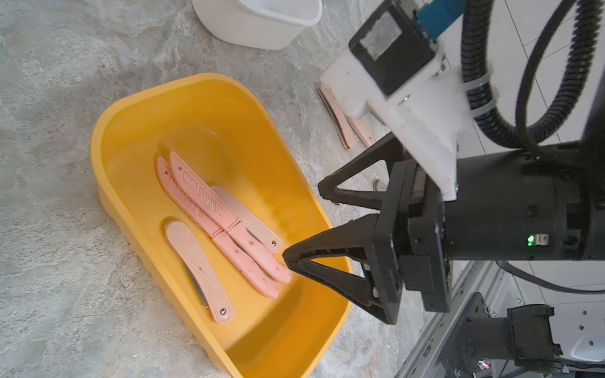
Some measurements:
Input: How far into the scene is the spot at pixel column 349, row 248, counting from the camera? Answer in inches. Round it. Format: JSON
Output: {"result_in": 7}
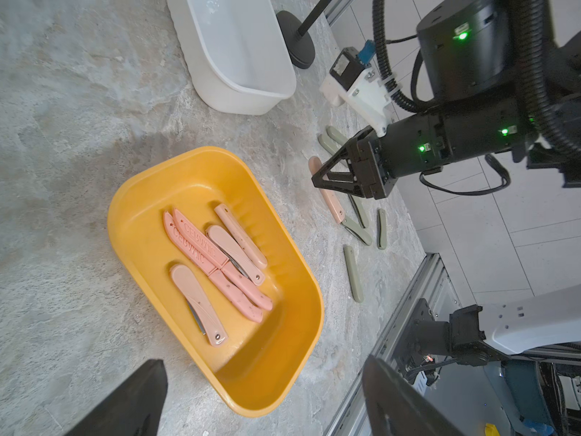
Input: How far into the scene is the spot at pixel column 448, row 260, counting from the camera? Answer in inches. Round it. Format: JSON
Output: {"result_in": 29}
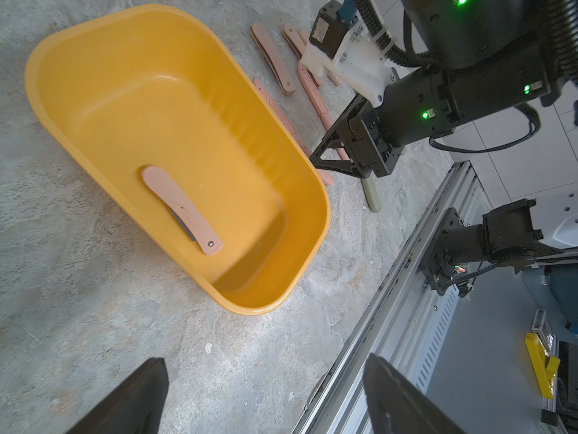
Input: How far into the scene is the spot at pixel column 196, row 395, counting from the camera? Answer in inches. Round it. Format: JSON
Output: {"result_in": 8}
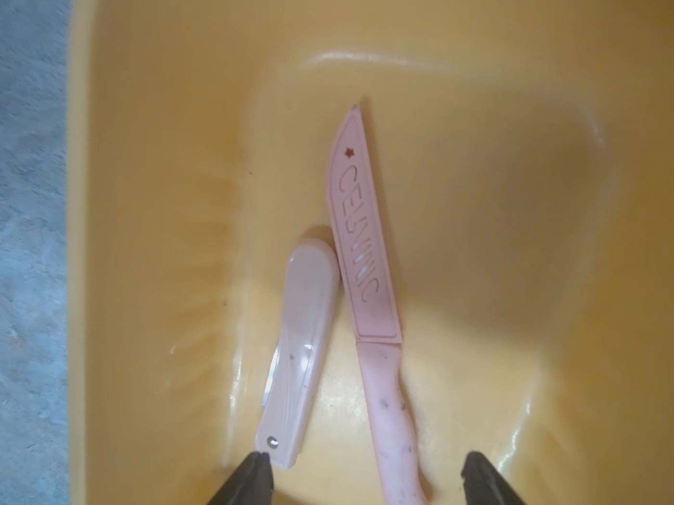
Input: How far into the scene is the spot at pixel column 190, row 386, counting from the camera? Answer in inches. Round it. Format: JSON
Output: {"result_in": 6}
